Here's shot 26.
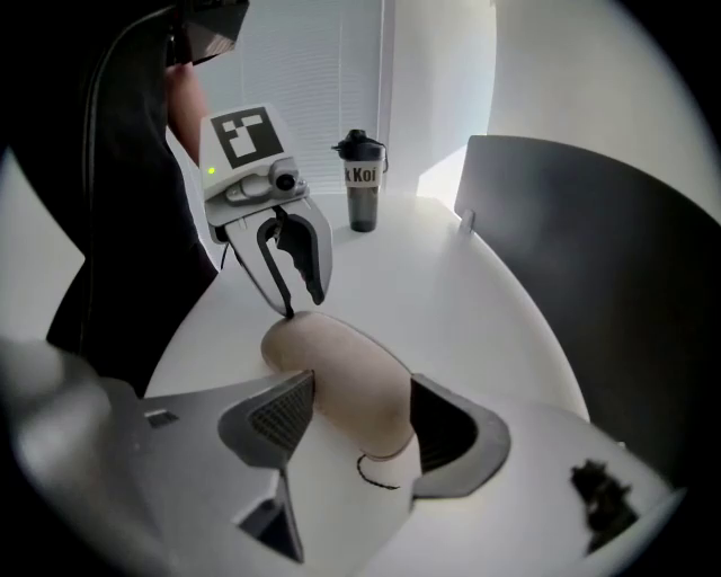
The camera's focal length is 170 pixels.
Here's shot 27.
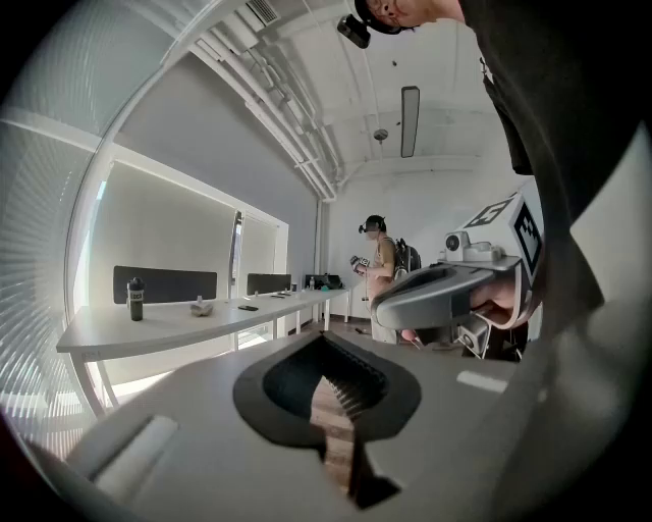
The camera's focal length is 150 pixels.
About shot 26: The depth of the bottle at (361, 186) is 0.324 metres.
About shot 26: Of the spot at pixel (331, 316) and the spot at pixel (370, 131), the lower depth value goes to the spot at pixel (331, 316).
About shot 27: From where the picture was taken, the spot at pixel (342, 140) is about 2.947 metres away.
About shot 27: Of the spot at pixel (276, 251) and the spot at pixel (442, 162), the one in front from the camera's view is the spot at pixel (276, 251).
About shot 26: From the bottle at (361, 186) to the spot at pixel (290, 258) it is 0.212 metres.
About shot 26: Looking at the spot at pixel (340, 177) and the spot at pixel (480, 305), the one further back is the spot at pixel (340, 177).
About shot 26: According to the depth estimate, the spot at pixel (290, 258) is 0.339 metres from the camera.
